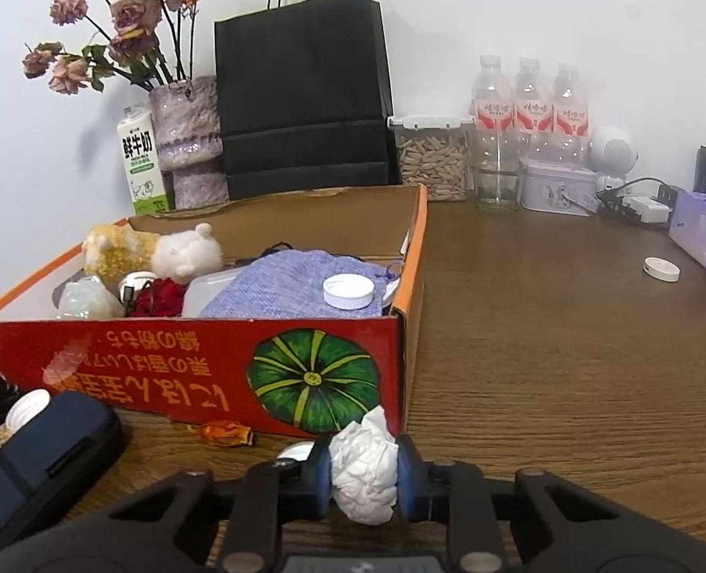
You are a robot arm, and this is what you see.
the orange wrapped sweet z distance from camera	18.3 cm.
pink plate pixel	No pink plate visible.
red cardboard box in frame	Yes.
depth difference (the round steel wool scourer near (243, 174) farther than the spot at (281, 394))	No round steel wool scourer visible.
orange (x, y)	Not found.
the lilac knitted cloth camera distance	25.9 cm.
